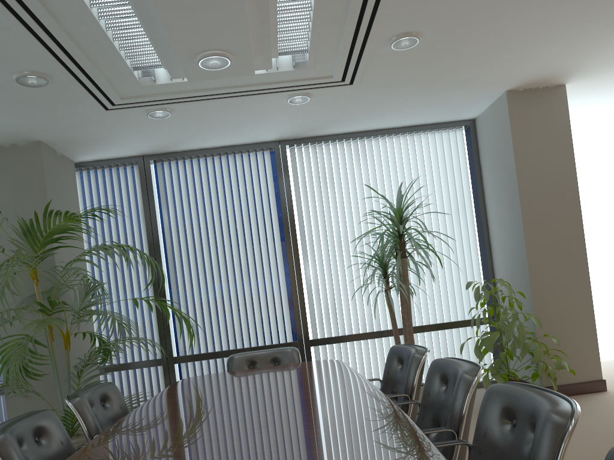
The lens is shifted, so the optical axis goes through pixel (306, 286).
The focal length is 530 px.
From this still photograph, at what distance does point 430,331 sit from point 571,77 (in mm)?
2902

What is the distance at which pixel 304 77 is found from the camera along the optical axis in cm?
425

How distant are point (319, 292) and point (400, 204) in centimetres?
153

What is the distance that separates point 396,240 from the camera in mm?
5103

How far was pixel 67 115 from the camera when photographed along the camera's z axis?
4.45 meters

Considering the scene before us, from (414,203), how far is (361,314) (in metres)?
1.41

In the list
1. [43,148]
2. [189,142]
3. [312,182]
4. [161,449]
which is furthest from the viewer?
[312,182]

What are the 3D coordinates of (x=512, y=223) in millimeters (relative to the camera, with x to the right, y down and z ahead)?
(2094, -636, 5377)

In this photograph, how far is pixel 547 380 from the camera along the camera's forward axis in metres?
5.16

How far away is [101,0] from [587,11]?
3.22 metres

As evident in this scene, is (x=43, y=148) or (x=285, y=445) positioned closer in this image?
(x=285, y=445)

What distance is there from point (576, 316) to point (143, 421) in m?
4.25

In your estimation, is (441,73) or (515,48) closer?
(515,48)

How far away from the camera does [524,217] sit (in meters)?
5.16

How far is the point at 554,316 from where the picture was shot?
517 centimetres

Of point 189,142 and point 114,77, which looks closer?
point 114,77

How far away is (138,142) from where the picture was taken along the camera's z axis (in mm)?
5374

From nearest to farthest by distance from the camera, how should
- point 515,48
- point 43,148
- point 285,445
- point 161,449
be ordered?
point 285,445
point 161,449
point 515,48
point 43,148

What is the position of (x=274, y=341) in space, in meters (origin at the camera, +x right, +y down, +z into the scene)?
(-0.37, 0.63, 6.01)

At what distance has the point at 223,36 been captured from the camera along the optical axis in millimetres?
3055

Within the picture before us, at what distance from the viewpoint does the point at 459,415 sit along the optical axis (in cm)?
251

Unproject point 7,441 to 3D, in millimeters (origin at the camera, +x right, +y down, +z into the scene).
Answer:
(-1393, 724, 2460)

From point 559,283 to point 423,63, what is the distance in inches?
98.7
